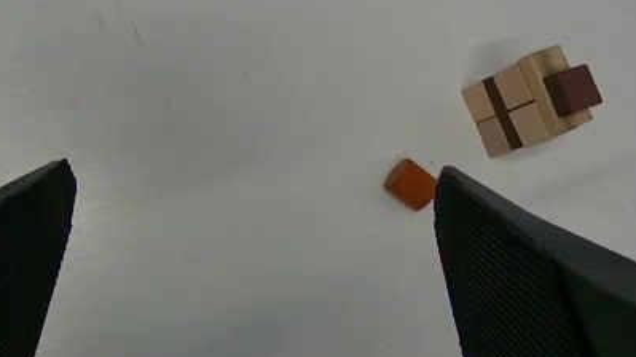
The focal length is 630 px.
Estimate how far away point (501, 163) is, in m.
0.517
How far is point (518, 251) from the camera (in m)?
0.095
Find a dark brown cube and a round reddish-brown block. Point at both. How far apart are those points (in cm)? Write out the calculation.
Dark brown cube: at (573, 90), depth ≈ 42.6 cm
Round reddish-brown block: at (410, 184), depth ≈ 46.3 cm
Gap across the image ≈ 12.5 cm
Depth gap = 46.3 - 42.6 = 3.7 cm
Straight-line distance = √(gap across the image² + depth gap²) = √(12.5² + 3.7²) = 13.0 cm
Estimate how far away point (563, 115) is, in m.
0.431
